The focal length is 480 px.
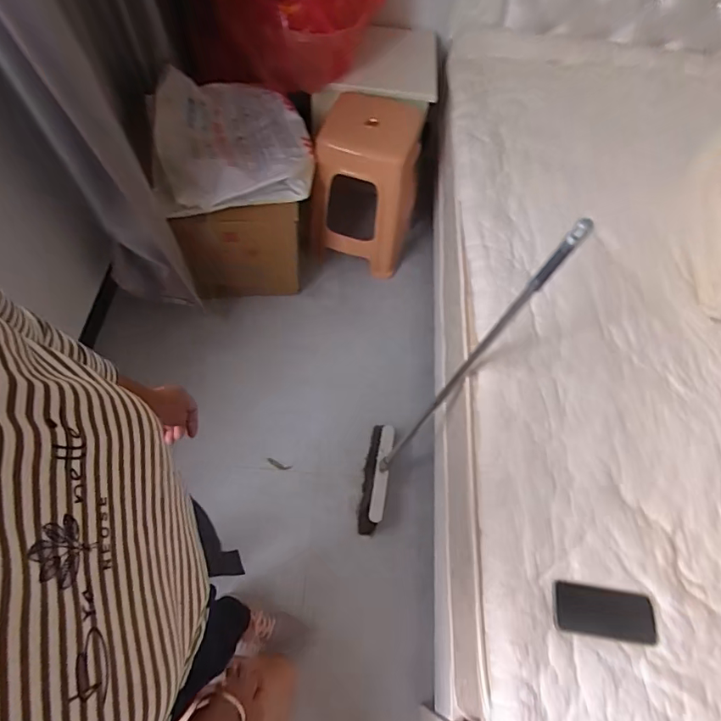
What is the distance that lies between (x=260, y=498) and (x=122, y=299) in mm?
763

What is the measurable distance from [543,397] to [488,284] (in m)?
0.342

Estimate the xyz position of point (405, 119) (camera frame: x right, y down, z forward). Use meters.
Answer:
(0.147, -0.795, 1.591)

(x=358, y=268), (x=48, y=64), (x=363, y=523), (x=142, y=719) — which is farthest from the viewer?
(x=358, y=268)

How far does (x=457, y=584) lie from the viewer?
3.293ft

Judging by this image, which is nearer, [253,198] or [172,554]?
[172,554]

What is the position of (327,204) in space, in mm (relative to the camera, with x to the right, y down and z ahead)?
(-111, -530, 1644)

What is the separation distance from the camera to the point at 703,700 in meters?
0.764

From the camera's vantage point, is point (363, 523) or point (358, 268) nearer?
point (363, 523)

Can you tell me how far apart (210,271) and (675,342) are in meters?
1.299

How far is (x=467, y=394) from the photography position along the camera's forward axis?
3.479ft

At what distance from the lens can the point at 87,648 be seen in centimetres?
25.0

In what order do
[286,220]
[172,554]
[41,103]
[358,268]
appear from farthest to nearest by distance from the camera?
[358,268]
[286,220]
[41,103]
[172,554]

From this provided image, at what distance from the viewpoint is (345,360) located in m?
1.646

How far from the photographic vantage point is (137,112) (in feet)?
5.037

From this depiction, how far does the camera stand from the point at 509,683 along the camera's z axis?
768mm

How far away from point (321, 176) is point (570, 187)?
75.5 cm

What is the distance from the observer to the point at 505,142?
1433 mm

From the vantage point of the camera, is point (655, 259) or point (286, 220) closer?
point (655, 259)

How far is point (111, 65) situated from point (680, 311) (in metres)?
1.715

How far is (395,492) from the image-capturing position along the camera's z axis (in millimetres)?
1395

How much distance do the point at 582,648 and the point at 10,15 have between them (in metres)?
1.422

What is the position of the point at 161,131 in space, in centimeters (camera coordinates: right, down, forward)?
(-63.1, -72.7, 153.1)
